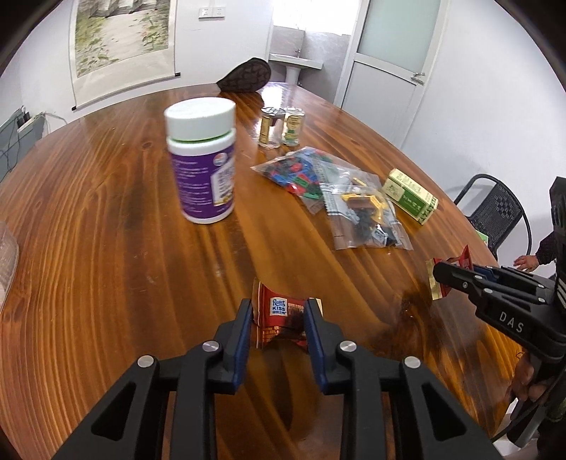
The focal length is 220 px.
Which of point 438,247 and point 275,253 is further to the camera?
point 438,247

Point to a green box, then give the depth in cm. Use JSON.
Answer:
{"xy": [410, 196], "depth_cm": 21.9}

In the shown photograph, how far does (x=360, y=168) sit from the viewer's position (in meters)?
0.276

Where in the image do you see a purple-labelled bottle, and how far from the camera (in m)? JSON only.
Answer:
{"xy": [205, 170], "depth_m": 0.135}

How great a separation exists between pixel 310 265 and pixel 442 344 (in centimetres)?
14.3

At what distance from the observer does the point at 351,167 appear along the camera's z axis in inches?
9.70

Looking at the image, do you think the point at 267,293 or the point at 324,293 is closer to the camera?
the point at 267,293

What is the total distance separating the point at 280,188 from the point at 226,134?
10.0 cm

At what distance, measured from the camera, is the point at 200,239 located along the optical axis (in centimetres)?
16.8

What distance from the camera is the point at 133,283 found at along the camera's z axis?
0.444ft

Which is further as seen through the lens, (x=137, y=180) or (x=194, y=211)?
(x=137, y=180)

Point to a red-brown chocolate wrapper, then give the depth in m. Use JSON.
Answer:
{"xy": [274, 318], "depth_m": 0.114}

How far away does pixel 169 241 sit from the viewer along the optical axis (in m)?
0.163

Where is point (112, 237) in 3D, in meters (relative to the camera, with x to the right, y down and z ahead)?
(-0.150, -0.009, 0.155)

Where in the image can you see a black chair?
(495,212)

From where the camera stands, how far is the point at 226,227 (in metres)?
0.179

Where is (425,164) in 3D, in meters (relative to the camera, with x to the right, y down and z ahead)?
(1.055, -0.596, 1.221)

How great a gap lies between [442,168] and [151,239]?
5.380 feet

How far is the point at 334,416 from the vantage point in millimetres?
103

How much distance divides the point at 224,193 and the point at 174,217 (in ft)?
0.183

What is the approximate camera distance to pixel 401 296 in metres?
0.163
